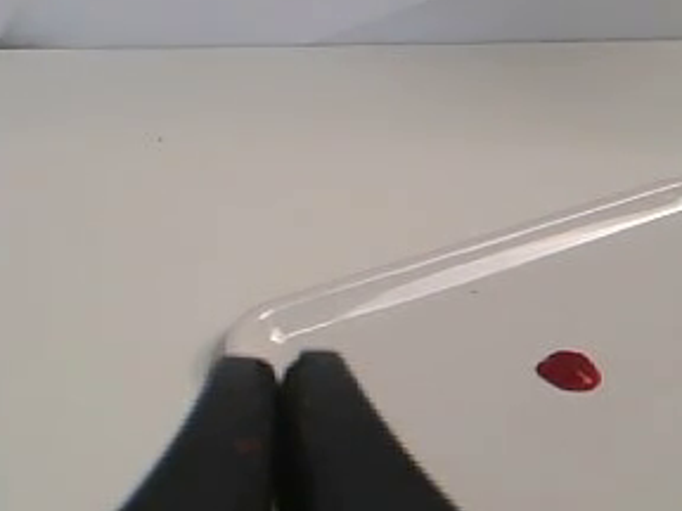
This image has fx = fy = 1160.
- Measure how far pixel (616, 344) and pixel (460, 91) are from each other. Measure in inches. Round it. Number only.
= 9
- Range to pixel (616, 344) (inches)? Round it. Number only.
= 18
- Say the depth of pixel (320, 242). Measure in inches. Round it. Number only.
= 21
- Depth reading at pixel (571, 443) (inches)? Round it. Number only.
= 16
- Depth to pixel (602, 138), please. Measure in inches. Round it. Number only.
= 24
- Tell me the distance from the camera to pixel (460, 91). Measure in inches. Round it. Number only.
= 26
